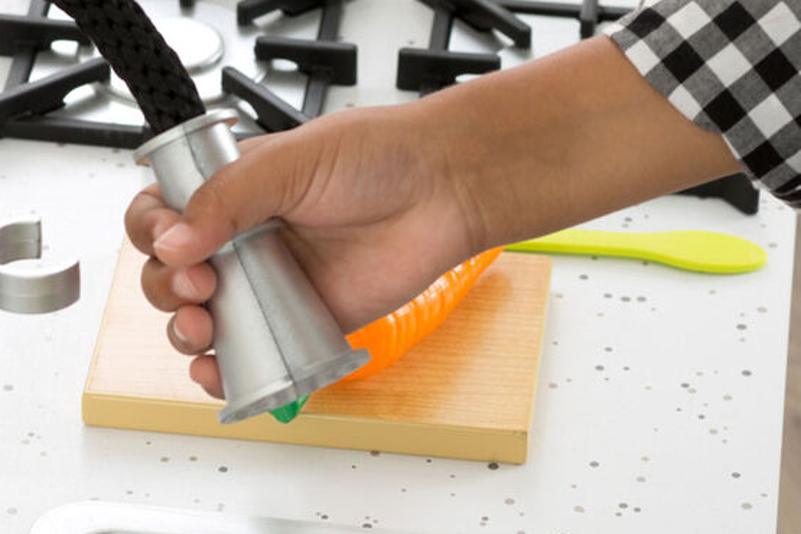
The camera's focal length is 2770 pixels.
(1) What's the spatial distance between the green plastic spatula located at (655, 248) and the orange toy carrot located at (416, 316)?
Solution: 13.5cm
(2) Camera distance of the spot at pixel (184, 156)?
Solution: 81.2cm
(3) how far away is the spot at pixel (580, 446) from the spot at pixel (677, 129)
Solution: 16.2cm
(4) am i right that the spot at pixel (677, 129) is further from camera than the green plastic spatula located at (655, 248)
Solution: no
